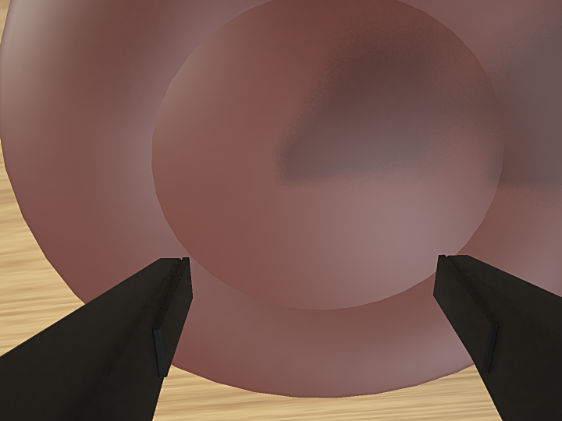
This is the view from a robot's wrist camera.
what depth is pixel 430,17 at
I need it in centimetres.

15.0 centimetres.

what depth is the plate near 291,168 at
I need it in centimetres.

18.1 centimetres.

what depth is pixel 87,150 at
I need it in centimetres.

17.1 centimetres.

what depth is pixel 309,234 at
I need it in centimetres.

19.7 centimetres.

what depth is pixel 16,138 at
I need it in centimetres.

16.4 centimetres.

